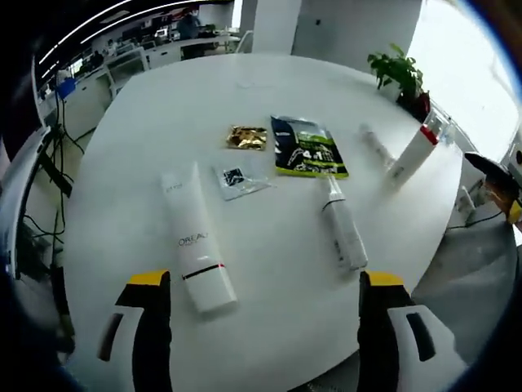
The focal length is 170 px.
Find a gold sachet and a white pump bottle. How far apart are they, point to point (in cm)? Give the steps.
Gold sachet: pixel (247, 137), depth ~ 27.6 cm
White pump bottle: pixel (342, 224), depth ~ 17.7 cm
Gap in the image plane ~ 17.3 cm
Depth gap = 27.6 - 17.7 = 9.9 cm
Straight-line distance = sqrt(gap in the image plane**2 + depth gap**2) = sqrt(17.3**2 + 9.9**2) = 19.9 cm
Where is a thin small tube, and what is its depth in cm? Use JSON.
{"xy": [375, 145], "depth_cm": 29.4}
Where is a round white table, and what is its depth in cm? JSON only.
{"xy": [163, 106], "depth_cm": 33.0}
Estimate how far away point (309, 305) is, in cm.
14.8
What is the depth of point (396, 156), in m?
0.319
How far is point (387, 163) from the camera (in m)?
0.273
